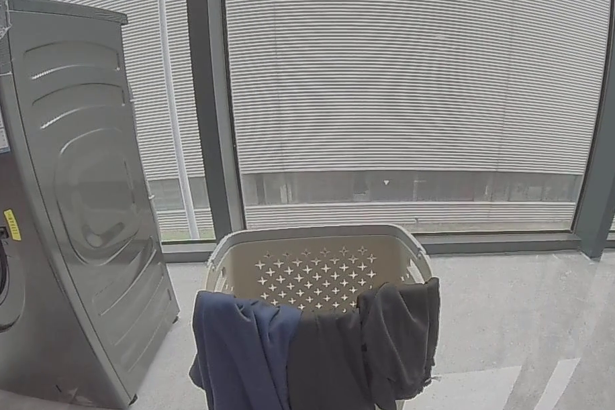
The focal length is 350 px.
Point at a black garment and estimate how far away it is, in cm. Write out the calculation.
Position in the image: (366, 357)
Edge pixels: (287, 368), (431, 368)
Size in the image = 431 − 287 = 144 px
Physical size ≈ 22.5 cm
Distance from the camera = focal length × physical size ÷ size in the image = 350 × 22.5 ÷ 144 = 54.7 cm
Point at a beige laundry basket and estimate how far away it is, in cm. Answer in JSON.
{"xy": [308, 267], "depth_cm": 76.1}
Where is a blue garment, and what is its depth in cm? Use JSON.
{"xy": [241, 364], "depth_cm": 49.6}
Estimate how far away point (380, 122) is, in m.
1.189
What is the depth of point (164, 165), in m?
1.194
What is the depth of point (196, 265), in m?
1.296
